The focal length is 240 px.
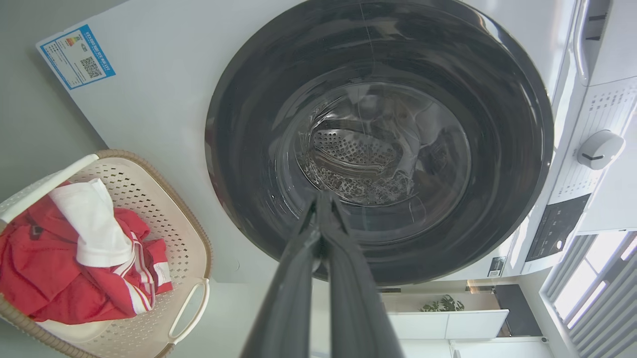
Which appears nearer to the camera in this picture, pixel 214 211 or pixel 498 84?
pixel 498 84

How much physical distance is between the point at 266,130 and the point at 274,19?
0.131 m

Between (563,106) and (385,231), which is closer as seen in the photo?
(563,106)

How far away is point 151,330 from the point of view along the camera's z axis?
0.413 m

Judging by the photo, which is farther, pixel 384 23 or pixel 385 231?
pixel 385 231

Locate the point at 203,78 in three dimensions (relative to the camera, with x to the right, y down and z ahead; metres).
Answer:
(-0.153, -0.145, 0.316)

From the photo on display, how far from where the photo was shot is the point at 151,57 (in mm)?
311

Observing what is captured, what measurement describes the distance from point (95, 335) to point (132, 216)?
0.671 ft

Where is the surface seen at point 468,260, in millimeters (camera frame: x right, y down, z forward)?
(252, 121, 402)

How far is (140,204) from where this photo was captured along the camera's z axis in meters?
0.404

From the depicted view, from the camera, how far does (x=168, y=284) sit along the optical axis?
45.9 centimetres

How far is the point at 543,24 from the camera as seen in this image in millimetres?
245

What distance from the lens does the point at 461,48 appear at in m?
0.245

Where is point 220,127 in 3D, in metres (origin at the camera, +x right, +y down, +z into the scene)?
(-0.130, -0.082, 0.320)

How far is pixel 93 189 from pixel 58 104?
0.186 metres

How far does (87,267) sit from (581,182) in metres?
0.752

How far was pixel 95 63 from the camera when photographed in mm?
324

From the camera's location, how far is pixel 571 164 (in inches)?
13.61

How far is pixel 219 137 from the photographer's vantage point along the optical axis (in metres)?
0.330

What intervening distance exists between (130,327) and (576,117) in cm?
76.4

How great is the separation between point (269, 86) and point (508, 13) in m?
0.270
